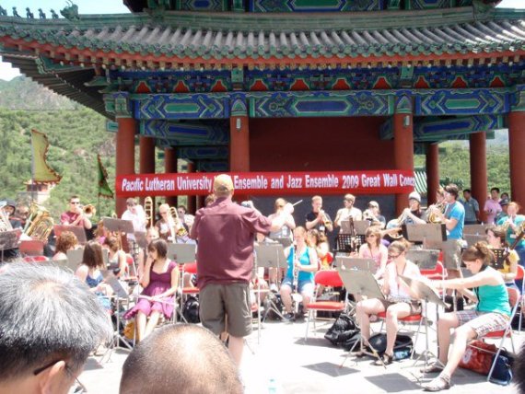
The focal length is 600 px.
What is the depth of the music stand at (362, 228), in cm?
1155.5
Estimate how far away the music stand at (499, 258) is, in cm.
814.1
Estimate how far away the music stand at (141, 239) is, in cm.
1109.4
